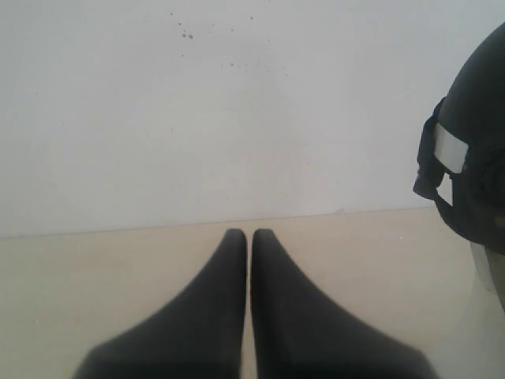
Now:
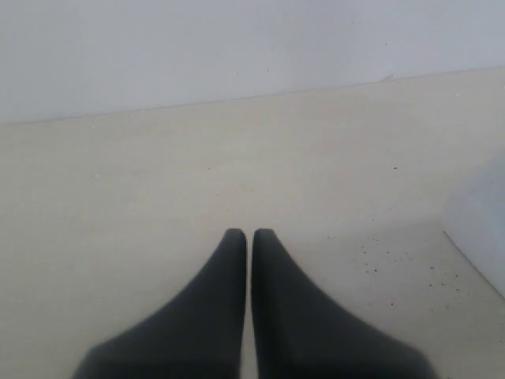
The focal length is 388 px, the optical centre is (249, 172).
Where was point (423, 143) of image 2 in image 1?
[375, 302]
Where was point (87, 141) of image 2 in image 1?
[42, 273]
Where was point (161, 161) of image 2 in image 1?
[118, 307]
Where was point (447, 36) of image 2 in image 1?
[396, 183]
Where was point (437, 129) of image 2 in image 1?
[388, 285]
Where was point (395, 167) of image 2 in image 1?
hidden
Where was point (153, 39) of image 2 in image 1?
[124, 172]
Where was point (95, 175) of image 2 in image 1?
[47, 323]
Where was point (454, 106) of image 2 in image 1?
[403, 257]
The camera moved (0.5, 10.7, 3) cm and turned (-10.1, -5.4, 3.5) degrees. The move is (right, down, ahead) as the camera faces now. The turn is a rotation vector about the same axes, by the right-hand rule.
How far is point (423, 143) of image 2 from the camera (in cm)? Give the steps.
In image 1: (375, 302)
Lens distortion: small
Corrected for the turn = (375, 302) rotated by (10.1, 5.4, -3.5) degrees = (416, 224)
Parallax in y = 224 - 143 = 81 px
Pixels from centre = 224 - 172 = 52 px
Depth = (focal length * move down - pixels from centre * move ahead) / parallax = (388 * 10.7 - 52 * 3) / 81 = (4151.6 - 156) / 81 = 3995.6 / 81 = 49.3 cm
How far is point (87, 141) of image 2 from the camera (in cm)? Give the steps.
In image 1: (42, 273)
Lens distortion: small
Corrected for the turn = (42, 273) rotated by (10.1, 5.4, -3.5) degrees = (96, 210)
Parallax in y = 210 - 141 = 69 px
Pixels from centre = 210 - 172 = 38 px
Depth = (focal length * move down - pixels from centre * move ahead) / parallax = (388 * 10.7 - 38 * 3) / 69 = (4151.6 - 114) / 69 = 4037.6 / 69 = 58.5 cm
